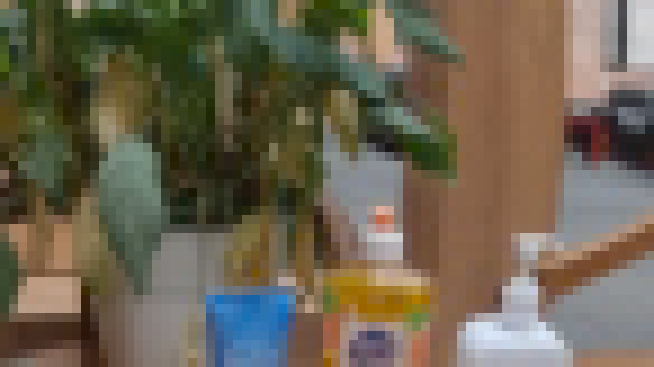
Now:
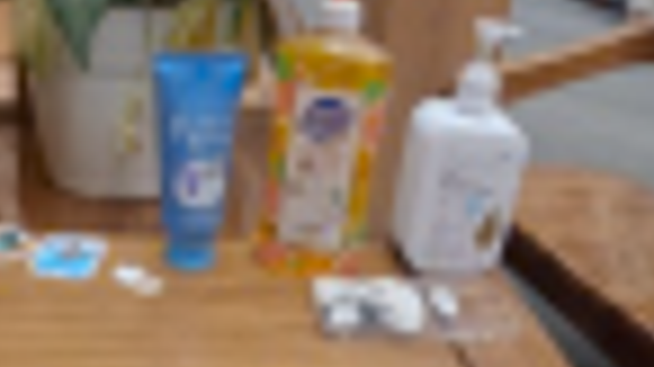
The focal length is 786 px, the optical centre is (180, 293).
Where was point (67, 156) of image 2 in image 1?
out of view
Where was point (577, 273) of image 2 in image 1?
out of view
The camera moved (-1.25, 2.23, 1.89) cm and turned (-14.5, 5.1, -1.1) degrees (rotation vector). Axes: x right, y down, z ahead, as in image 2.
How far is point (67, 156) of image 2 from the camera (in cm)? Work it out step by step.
Match in image 1: out of view, so can't triangulate
Depth ~ 100.5 cm
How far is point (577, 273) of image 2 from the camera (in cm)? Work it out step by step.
Match in image 1: out of view, so can't triangulate
Depth ~ 95.6 cm
